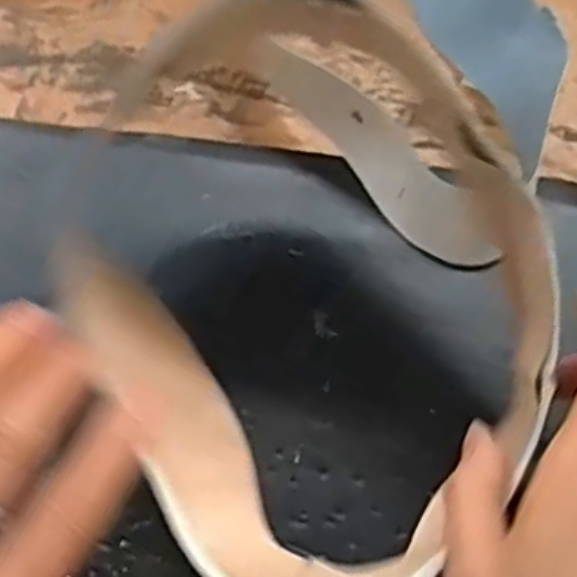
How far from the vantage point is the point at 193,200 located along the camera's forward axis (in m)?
0.385

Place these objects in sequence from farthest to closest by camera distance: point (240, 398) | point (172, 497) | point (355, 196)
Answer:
1. point (355, 196)
2. point (240, 398)
3. point (172, 497)

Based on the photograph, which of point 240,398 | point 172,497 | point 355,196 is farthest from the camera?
point 355,196

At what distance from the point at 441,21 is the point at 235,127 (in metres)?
0.123

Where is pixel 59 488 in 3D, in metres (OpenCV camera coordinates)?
(-0.065, 0.057, 0.245)

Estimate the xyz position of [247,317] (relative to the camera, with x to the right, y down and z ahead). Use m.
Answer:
(-0.017, 0.012, 0.366)

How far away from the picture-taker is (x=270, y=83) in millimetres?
436

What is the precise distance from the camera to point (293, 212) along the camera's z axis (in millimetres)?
389

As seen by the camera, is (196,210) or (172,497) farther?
(196,210)

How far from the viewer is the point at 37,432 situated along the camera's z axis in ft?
0.792

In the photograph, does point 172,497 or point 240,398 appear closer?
point 172,497

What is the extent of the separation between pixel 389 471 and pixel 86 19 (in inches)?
10.90

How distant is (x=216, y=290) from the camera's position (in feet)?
1.202

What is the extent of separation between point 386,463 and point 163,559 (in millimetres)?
95

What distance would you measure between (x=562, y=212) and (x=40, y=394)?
0.253m

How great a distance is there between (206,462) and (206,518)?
0.021 meters

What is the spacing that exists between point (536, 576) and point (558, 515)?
19 mm

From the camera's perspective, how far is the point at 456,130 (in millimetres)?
294

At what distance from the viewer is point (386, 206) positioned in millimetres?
386

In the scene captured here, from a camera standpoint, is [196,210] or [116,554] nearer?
[116,554]

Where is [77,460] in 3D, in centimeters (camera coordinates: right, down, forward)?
(-6.1, 5.0, 25.2)

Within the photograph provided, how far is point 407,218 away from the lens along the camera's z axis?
0.380 m

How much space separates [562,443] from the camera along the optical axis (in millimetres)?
267
